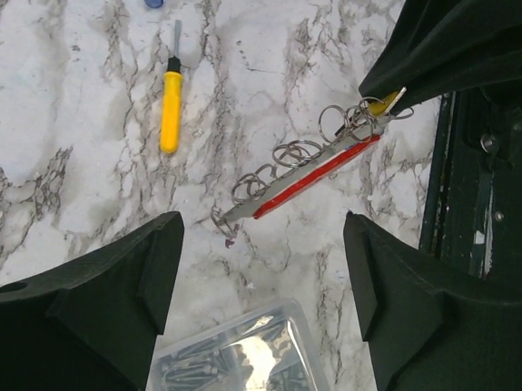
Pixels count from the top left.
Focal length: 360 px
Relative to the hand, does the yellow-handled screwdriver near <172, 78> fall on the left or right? left
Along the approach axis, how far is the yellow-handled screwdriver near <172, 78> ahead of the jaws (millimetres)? 222 millimetres
